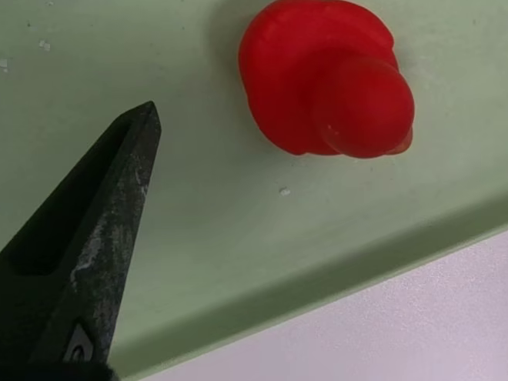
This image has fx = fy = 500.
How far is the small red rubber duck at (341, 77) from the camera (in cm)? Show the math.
True size ≈ 4.4 cm
Opposite edges: (240, 72), (406, 81)
Apparent size = √((406 − 240)² + (81 − 72)²) = 166 px
Depth = focal length × true size / apparent size = 500 × 4.4 / 166 = 13.3 cm
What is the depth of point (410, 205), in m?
0.177
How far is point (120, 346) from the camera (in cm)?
16.5
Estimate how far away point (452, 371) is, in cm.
20.2
